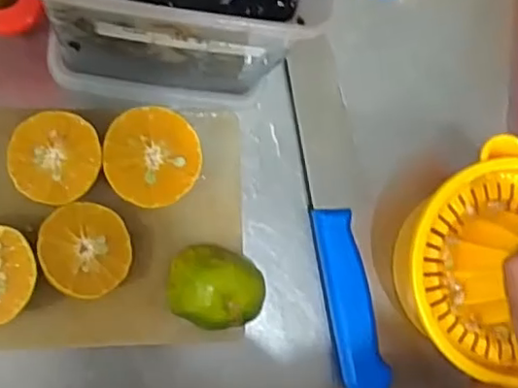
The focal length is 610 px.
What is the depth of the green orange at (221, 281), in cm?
37.6
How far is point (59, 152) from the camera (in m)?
0.350
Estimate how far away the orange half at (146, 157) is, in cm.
37.4
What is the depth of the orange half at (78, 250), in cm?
36.3
